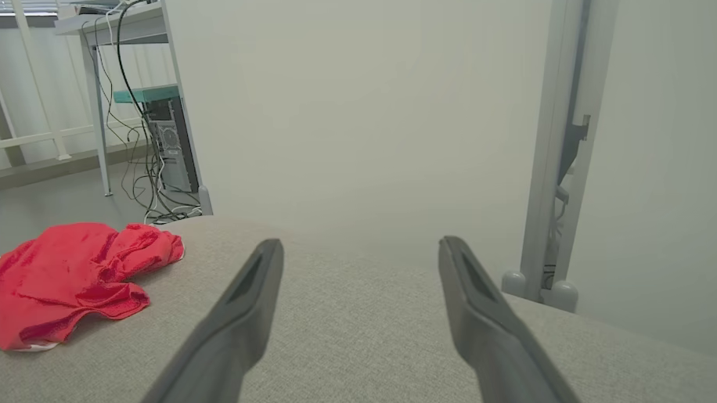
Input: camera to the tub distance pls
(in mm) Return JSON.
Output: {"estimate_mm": null}
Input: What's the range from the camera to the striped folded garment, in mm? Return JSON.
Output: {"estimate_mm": null}
Input: Where in the image do you see the garment, and how far from the camera (in mm)? Return JSON.
Output: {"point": [66, 278], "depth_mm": 380}
